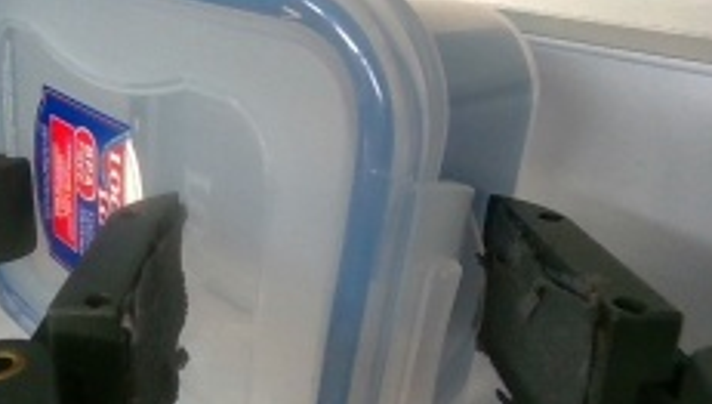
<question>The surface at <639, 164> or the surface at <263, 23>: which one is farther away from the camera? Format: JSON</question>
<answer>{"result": "surface at <639, 164>"}</answer>
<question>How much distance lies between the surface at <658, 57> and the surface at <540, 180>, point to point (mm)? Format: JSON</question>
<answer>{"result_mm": 33}</answer>
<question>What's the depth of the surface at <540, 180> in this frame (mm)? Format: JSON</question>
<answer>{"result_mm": 148}</answer>
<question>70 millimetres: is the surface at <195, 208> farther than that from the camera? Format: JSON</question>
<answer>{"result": true}</answer>
